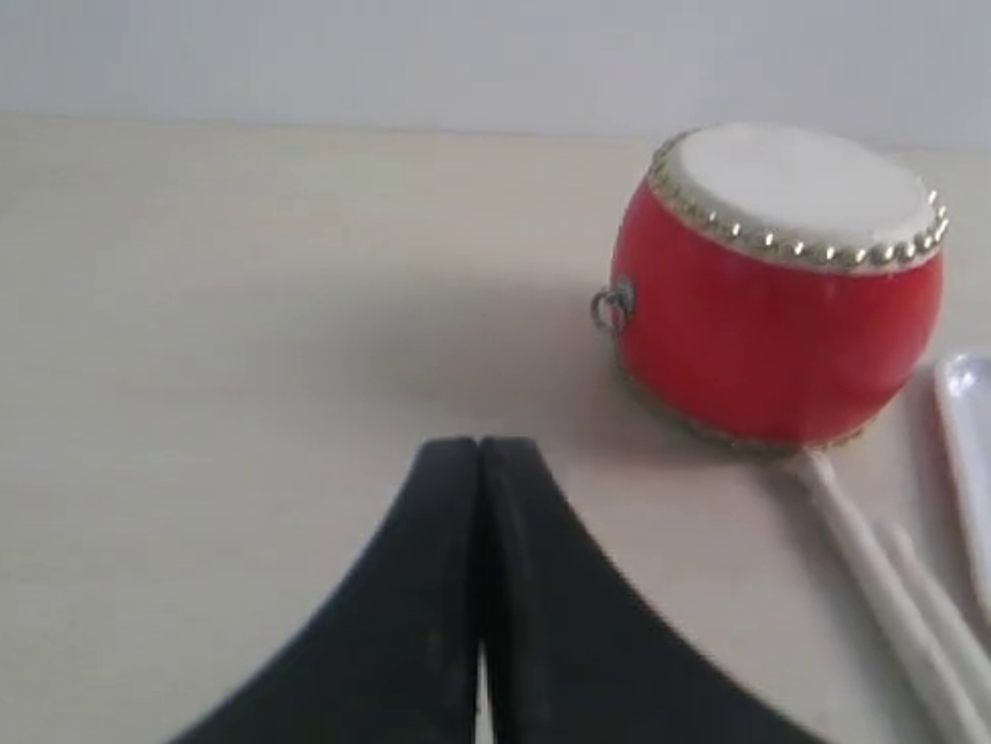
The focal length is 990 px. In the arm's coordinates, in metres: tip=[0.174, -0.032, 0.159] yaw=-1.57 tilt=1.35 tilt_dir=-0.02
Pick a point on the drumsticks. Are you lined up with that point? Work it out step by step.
Drumsticks: pixel (905, 617)
Going straight down, the gripper lands: below the picture
Gap right in the picture ≈ 0.175 m
Gap up in the picture ≈ 0.145 m
Picture right, in the arm's axes = (cos(yaw), sin(yaw)) = (cos(-1.57), sin(-1.57)) = (0.001, -1.000)
Picture up, in the arm's axes = (-sin(yaw), cos(yaw)) = (1.000, 0.001)
Move = gap right × picture right + gap up × picture up = 0.175 × (0.001, -1.000) + 0.145 × (1.000, 0.001) = (0.145, -0.175) m
New position = tip + move = (0.174, -0.032) + (0.145, -0.175) = (0.319, -0.207) m
Length of the move = √(0.145² + (-0.175)²) = 0.227 m
Lined up (within 0.02 m)? 0.227 ≥ 0.02, so no
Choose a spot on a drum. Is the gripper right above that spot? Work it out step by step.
Drum: pixel (775, 288)
Going straight down, the gripper lands: below the picture
Gap right in the picture ≈ 0.128 m
Gap up in the picture ≈ 0.229 m
Picture right, in the arm's axes = (cos(yaw), sin(yaw)) = (cos(-1.57), sin(-1.57)) = (0.001, -1.000)
Picture up, in the arm's axes = (-sin(yaw), cos(yaw)) = (1.000, 0.001)
Move = gap right × picture right + gap up × picture up = 0.128 × (0.001, -1.000) + 0.229 × (1.000, 0.001) = (0.229, -0.128) m
New position = tip + move = (0.174, -0.032) + (0.229, -0.128) = (0.403, -0.160) m
Length of the move = √(0.229² + (-0.128)²) = 0.262 m
Lined up (within 0.02 m)? 0.262 ≥ 0.02, so no
